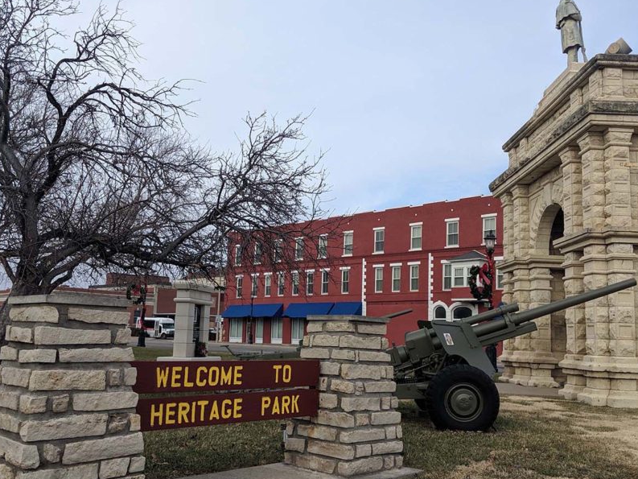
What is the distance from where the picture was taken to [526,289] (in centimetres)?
1806

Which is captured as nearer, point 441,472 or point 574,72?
point 441,472

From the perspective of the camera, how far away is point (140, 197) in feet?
32.9

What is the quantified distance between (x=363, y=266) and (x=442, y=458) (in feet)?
124

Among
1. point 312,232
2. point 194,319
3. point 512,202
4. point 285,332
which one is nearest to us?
point 312,232

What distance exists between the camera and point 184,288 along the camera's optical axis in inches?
884

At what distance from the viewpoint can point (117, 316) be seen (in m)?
4.30

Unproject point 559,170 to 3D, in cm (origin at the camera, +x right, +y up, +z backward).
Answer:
(672, 192, -1673)

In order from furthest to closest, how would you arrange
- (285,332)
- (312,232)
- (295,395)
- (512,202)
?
(285,332), (512,202), (312,232), (295,395)

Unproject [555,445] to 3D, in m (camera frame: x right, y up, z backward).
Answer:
(3.16, -2.75, -7.88)

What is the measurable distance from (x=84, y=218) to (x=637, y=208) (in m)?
12.0

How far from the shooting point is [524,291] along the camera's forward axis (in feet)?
59.5

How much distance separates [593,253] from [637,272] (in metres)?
1.05

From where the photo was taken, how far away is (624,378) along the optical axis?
13.0m

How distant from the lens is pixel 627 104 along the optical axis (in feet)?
45.2

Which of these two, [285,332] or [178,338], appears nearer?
[178,338]

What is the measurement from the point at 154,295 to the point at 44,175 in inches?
2596

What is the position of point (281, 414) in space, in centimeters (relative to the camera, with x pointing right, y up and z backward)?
(-35, -168, -571)

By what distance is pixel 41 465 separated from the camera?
3.82 m

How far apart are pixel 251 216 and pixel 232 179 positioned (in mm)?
683

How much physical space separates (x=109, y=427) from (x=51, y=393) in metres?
0.48

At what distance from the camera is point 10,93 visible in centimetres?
1033

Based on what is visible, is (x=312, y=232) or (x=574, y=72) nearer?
(x=312, y=232)
